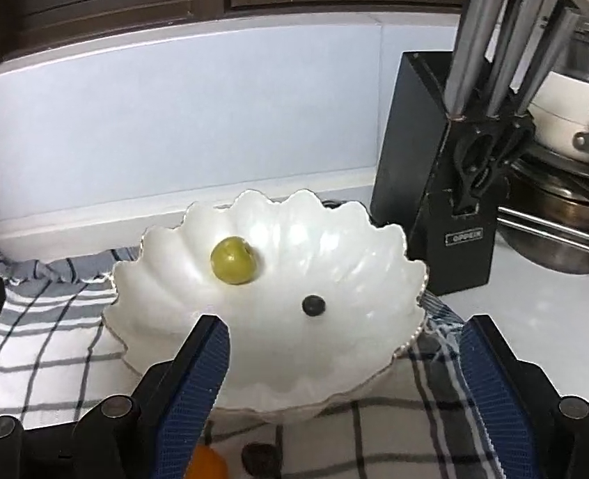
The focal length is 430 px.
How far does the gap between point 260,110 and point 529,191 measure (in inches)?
12.64

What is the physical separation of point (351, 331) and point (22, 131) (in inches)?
17.21

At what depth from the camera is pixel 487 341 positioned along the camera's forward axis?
3.73 inches

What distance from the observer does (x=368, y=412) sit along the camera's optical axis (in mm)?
324

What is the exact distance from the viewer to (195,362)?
9.7 centimetres

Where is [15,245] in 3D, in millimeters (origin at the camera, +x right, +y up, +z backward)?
(-379, -16, -493)

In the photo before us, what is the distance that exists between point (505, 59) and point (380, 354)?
246 mm

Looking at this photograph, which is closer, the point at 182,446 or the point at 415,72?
the point at 182,446

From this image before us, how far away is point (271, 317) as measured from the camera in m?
0.413

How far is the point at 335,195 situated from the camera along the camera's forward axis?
541 mm

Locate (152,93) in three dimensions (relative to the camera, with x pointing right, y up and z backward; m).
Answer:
(-0.163, 0.159, -0.444)

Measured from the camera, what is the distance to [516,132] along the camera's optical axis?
0.296m

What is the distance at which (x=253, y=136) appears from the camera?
49.8cm

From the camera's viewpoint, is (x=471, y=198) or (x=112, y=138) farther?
(x=112, y=138)

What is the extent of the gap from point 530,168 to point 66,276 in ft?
1.826

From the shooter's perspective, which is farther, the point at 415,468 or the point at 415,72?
the point at 415,72

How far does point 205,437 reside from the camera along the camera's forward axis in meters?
0.312
